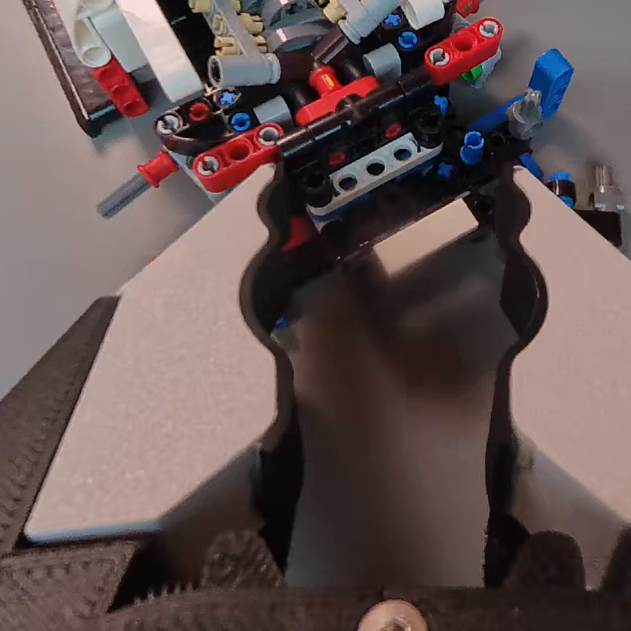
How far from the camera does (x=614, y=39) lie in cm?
16.8

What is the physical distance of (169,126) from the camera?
146 millimetres

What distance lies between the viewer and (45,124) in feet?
0.61

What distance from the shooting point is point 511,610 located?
54 millimetres

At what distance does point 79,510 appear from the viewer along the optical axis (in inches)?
2.81

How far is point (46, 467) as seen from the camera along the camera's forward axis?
0.249ft

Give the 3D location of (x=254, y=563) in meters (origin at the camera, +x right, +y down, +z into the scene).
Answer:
(-0.005, 0.023, 0.064)

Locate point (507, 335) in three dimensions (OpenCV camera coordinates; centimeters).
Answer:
(5.1, 0.4, 15.3)

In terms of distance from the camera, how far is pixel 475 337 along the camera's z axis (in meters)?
0.15

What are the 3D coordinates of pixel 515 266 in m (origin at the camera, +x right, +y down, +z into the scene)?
(0.035, -0.009, 0.100)

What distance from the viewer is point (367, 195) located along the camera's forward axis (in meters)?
0.15

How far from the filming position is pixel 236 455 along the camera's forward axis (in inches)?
2.92
